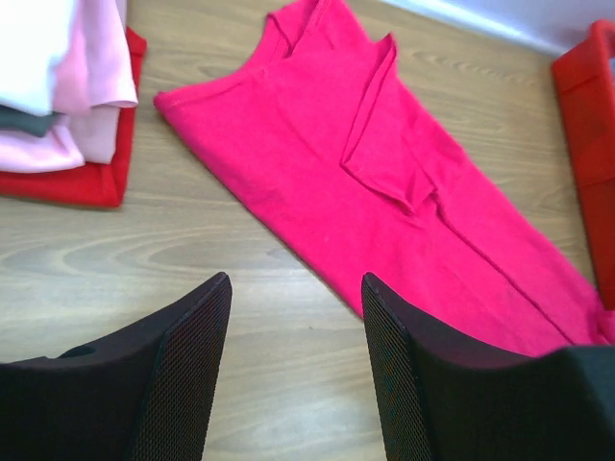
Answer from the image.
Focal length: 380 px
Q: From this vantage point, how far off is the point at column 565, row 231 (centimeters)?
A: Roughly 51.2cm from the viewpoint.
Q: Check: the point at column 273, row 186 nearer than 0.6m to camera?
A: yep
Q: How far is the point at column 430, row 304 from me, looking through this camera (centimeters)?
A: The camera is 38.8cm from the point at column 430, row 304.
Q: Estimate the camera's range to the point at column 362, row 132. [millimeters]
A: Looks like 386mm.
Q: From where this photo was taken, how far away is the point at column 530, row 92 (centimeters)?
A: About 53.8cm from the camera.
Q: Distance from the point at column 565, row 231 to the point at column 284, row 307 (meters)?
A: About 0.421m.
